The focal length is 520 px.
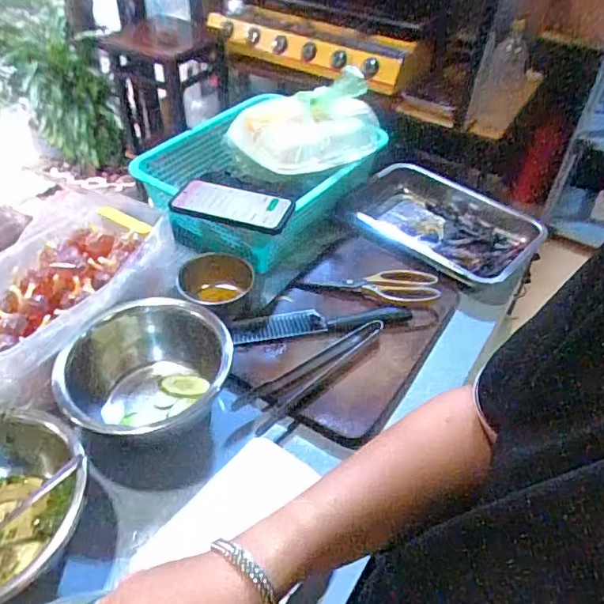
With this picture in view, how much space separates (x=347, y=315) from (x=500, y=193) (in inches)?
67.16

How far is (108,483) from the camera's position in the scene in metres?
0.570

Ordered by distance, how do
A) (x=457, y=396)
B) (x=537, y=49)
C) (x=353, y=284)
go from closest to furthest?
1. (x=457, y=396)
2. (x=353, y=284)
3. (x=537, y=49)

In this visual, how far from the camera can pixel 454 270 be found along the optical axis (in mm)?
823

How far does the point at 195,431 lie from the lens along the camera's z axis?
608 mm

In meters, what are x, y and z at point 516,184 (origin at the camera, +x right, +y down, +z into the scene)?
(0.895, -0.490, 2.187)

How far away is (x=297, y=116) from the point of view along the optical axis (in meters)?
0.832

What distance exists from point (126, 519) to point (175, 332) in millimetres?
224

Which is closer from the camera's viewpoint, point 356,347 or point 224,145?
point 356,347

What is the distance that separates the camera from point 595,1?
7.029ft

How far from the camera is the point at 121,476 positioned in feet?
1.887

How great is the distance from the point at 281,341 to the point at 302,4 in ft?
4.467

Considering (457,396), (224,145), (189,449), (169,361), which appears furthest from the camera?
(224,145)

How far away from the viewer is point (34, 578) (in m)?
0.470

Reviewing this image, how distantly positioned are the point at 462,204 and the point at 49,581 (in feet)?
2.813

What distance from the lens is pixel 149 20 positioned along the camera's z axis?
5.852ft

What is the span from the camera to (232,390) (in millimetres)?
640

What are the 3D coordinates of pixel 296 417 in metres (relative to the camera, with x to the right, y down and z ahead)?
(-0.007, 0.139, 0.630)

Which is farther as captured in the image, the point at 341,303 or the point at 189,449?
the point at 341,303

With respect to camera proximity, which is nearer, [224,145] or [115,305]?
[115,305]

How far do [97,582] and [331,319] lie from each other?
16.08 inches

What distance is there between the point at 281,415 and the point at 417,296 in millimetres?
271

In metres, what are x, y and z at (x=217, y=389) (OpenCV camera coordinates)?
(-0.099, 0.101, 0.609)
